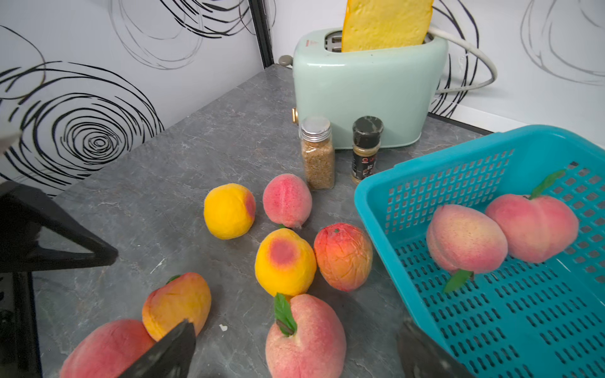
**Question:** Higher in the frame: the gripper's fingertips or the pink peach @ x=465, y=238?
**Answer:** the pink peach @ x=465, y=238

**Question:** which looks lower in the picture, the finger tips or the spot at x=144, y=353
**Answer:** the spot at x=144, y=353

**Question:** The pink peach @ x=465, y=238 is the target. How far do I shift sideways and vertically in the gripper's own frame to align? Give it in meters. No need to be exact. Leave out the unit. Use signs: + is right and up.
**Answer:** [+0.18, -0.05]

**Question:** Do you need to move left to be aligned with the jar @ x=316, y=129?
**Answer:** no

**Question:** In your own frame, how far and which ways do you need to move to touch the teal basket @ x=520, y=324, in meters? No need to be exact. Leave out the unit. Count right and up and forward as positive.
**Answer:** [+0.24, -0.14, +0.08]

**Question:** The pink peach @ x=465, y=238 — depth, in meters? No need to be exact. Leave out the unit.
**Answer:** 0.22

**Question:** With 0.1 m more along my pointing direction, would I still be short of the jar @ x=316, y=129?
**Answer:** yes

